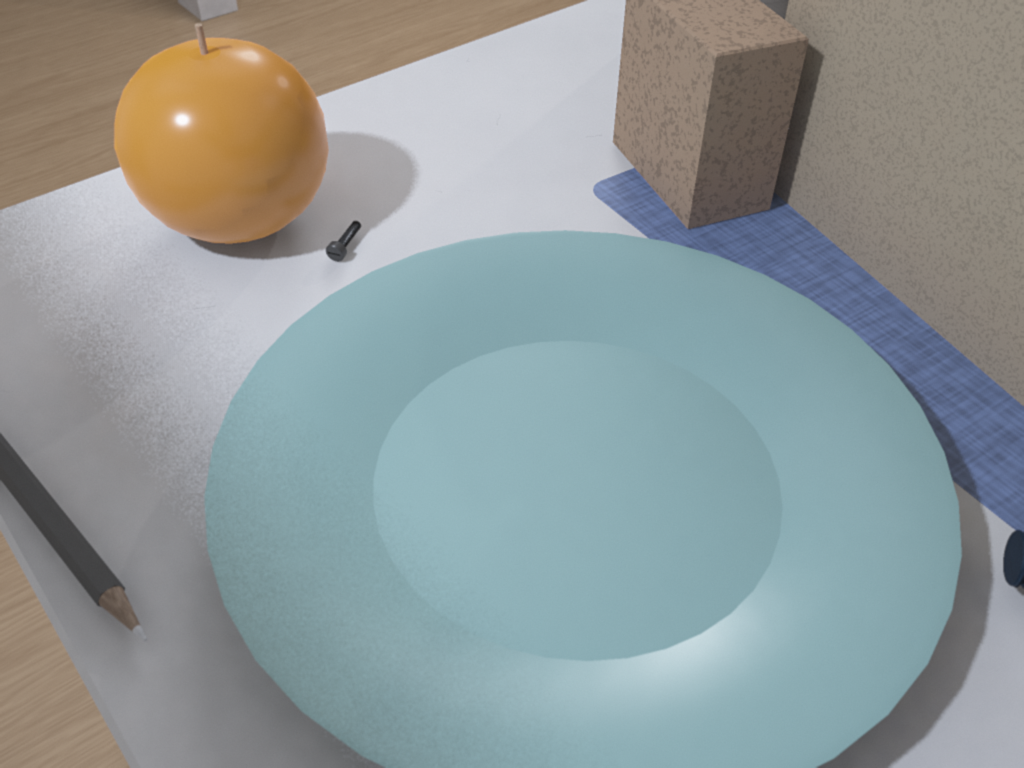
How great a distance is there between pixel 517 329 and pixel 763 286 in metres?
0.086

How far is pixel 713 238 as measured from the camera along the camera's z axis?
1.276ft

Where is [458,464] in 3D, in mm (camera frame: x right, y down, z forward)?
(-16, 24, 301)

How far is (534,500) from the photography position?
11.48 inches

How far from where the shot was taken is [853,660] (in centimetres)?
24.5

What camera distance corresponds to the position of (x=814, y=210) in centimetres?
39.2

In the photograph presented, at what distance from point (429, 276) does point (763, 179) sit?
0.459 feet

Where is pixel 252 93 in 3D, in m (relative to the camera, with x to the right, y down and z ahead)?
(-0.088, -0.099, 0.339)

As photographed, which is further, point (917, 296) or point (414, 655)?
point (917, 296)

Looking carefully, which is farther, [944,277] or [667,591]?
[944,277]

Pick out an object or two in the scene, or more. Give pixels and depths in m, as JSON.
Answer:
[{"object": "bolt", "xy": [340, 245], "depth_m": 0.372}, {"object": "box", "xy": [707, 102], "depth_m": 0.354}]

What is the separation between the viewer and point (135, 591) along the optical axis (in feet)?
0.897

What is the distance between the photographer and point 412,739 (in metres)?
0.228

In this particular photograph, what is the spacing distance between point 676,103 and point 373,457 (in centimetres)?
18.0

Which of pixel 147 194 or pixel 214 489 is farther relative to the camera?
pixel 147 194

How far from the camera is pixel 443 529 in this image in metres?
0.284

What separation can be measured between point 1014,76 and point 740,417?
5.01 inches

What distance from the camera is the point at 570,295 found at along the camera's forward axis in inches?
13.70
